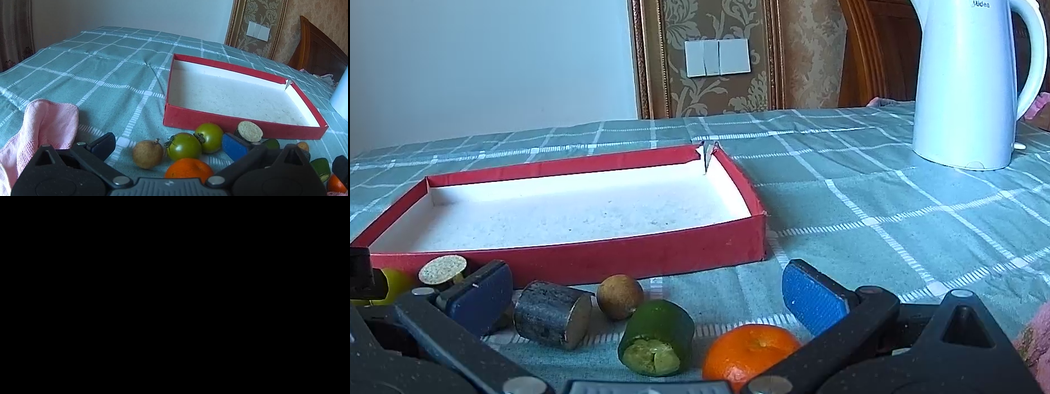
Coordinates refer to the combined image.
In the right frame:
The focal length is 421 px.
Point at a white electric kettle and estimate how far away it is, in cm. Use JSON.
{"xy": [968, 71], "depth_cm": 37.9}
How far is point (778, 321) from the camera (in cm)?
21.6
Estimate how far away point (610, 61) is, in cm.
99.7
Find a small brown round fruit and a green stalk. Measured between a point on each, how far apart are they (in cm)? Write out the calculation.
Small brown round fruit: pixel (618, 297), depth ≈ 22.9 cm
Green stalk: pixel (659, 335), depth ≈ 17.9 cm
Gap in the image plane ≈ 2.1 cm
Depth gap = 22.9 - 17.9 = 5.0 cm
Total distance = √(gap in the image plane² + depth gap²) = √(2.1² + 5.0²) = 5.4 cm
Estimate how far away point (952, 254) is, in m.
0.25
